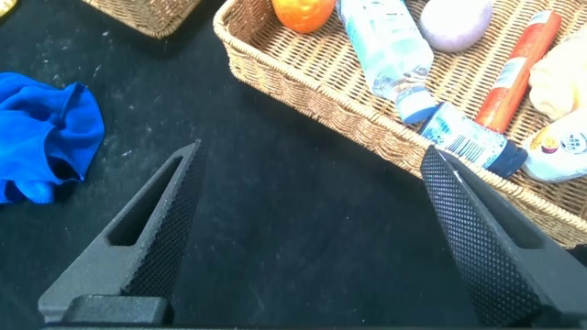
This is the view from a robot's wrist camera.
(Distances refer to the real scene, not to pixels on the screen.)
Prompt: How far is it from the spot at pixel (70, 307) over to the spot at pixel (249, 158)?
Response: Close to 25.6 centimetres.

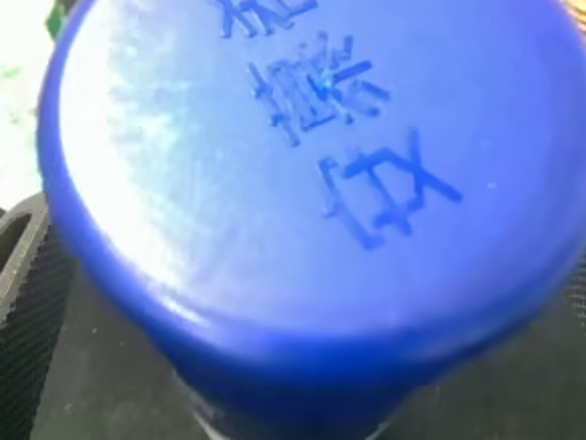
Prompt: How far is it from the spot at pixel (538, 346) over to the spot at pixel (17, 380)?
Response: Close to 17.9 centimetres.

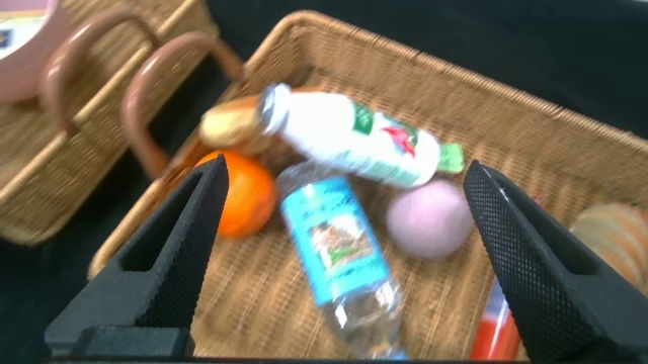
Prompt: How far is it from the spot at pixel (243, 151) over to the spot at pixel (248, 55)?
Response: Close to 19.1 centimetres.

